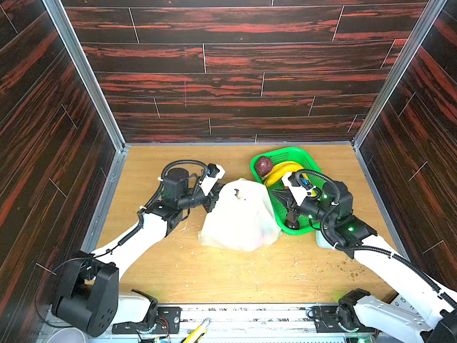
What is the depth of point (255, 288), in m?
0.815
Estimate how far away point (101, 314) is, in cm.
42.1
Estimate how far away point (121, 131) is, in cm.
119.6
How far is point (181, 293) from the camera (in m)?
0.805
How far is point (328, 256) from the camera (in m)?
0.881
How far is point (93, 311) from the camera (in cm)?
41.2
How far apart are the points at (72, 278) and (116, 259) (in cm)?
7.3
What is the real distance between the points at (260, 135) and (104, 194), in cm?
77.7
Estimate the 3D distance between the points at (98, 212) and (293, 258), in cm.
81.0
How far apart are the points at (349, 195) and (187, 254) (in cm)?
59.0
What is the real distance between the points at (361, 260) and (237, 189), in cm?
37.4
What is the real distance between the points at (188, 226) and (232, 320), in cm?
35.6
